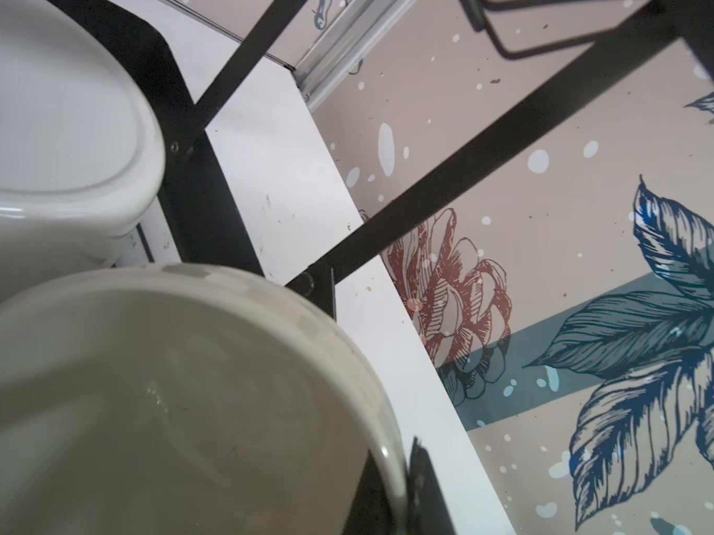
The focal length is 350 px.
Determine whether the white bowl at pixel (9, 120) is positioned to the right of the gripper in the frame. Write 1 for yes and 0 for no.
0
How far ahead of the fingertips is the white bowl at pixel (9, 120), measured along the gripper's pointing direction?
About 4.9 cm, forward only.
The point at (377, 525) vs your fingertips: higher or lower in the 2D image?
In the 2D image, the point at (377, 525) appears lower than the fingertips.
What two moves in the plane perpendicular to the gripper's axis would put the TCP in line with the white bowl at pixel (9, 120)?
Move the gripper 11.2 cm to the left and 7.7 cm up.
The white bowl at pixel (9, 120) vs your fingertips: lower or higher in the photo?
The white bowl at pixel (9, 120) is higher in the photo.
